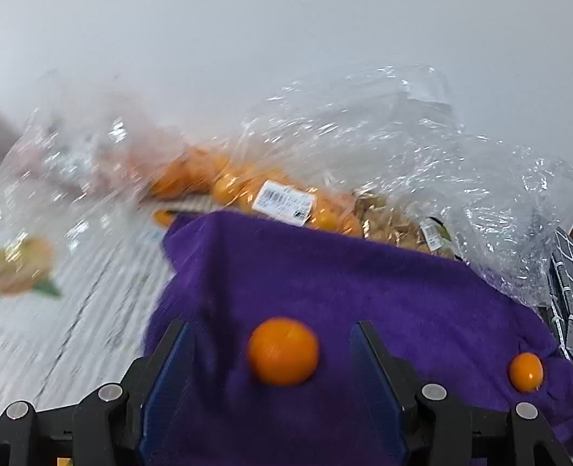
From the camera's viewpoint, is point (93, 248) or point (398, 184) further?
point (398, 184)

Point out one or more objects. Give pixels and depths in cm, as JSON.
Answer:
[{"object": "small orange fruit", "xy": [283, 352], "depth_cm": 17.2}, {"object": "purple cloth", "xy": [332, 294], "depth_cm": 27.1}]

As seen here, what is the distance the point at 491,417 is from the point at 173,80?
43.3 centimetres

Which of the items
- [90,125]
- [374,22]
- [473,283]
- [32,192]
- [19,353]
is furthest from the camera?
[374,22]

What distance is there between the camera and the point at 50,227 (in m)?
0.218

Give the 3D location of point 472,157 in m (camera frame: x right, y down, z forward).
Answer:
(0.219, -0.088, 0.341)

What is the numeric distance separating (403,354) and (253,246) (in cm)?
14.6

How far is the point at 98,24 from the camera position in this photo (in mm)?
316

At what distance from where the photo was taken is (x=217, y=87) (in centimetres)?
37.9

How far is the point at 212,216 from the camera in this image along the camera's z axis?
0.261 m

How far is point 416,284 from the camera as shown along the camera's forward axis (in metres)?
0.306

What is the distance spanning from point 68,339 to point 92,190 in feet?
0.436

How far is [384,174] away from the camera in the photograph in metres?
0.390

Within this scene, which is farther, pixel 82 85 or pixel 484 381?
pixel 82 85

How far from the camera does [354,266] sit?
11.59 inches

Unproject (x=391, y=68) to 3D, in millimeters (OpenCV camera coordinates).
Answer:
(107, -166, 297)

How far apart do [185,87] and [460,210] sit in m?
0.363

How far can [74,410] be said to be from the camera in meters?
0.061
